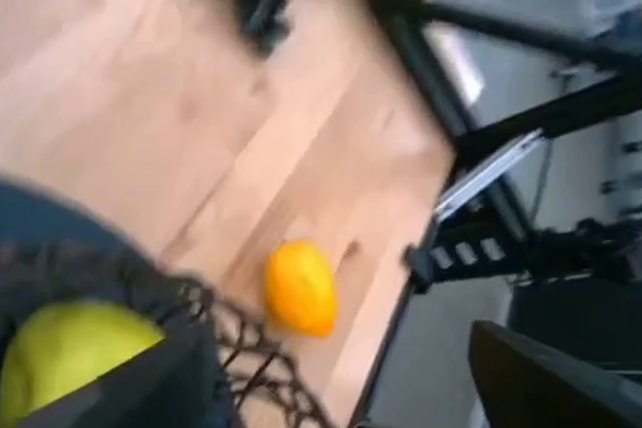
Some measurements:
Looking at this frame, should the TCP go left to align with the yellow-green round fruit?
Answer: yes
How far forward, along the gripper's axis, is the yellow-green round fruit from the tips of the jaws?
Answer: approximately 7.4 cm
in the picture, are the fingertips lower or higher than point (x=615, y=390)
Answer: higher
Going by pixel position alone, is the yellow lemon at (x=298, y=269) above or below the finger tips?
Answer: above
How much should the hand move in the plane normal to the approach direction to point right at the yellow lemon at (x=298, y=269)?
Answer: left: 1.0 cm; down: 6.8 cm
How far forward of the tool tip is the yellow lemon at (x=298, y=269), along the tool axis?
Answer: approximately 23.3 cm
